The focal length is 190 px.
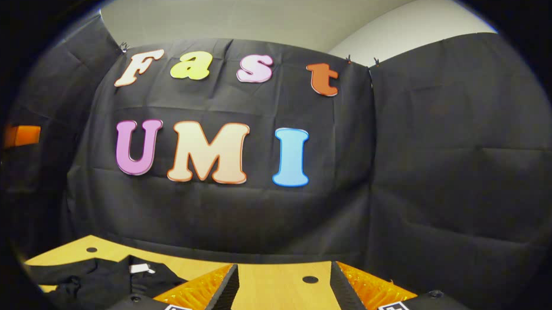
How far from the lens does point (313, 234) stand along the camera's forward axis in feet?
2.75

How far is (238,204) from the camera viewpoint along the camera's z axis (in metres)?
0.80

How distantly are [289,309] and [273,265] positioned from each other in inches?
10.83

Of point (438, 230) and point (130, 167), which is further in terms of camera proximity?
point (130, 167)

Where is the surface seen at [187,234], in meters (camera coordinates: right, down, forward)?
(-0.404, 0.381, 0.738)

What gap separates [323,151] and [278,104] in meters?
0.35

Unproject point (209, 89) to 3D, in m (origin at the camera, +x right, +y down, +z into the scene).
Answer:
(-0.331, -0.396, 0.906)

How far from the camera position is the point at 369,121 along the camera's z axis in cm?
101.8

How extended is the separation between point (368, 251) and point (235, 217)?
0.71m

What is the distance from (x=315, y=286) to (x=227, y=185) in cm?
56.9

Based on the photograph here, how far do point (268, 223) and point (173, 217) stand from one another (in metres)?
0.44

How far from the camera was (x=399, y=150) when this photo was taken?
82.6 cm

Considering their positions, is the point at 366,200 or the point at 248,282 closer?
the point at 248,282

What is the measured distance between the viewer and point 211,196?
0.79 meters

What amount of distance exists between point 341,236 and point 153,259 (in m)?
0.87

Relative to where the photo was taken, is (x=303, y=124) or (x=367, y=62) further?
(x=367, y=62)

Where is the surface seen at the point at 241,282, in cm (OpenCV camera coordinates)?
(-11.1, 42.9, 46.4)

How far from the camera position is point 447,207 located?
0.52 metres

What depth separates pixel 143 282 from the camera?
34.2cm

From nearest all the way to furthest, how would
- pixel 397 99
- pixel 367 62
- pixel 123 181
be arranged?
1. pixel 123 181
2. pixel 397 99
3. pixel 367 62

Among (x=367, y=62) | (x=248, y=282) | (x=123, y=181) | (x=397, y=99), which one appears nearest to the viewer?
(x=248, y=282)

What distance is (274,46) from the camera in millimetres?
1052

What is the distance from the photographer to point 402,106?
85.7cm
